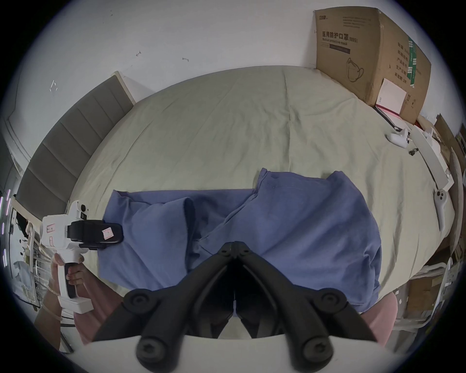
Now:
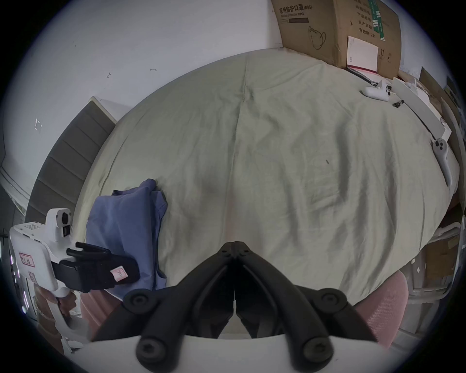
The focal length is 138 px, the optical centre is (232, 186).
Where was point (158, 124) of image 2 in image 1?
[193, 118]
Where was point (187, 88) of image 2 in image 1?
[224, 88]
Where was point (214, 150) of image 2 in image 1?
[265, 165]
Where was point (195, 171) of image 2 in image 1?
[246, 183]
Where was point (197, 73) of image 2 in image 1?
[231, 75]
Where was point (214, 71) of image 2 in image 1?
[251, 78]
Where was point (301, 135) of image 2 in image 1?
[341, 170]
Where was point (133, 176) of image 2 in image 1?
[162, 168]
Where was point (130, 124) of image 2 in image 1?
[154, 109]
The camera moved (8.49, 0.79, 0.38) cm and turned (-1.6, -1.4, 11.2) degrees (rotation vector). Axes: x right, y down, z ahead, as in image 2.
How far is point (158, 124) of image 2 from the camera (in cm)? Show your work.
Same point in image 1: (193, 118)
Lens distortion: too large to triangulate
Depth ~ 36.6 cm
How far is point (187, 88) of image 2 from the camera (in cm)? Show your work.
Same point in image 1: (224, 88)
Lens distortion: too large to triangulate
Depth ~ 46.3 cm
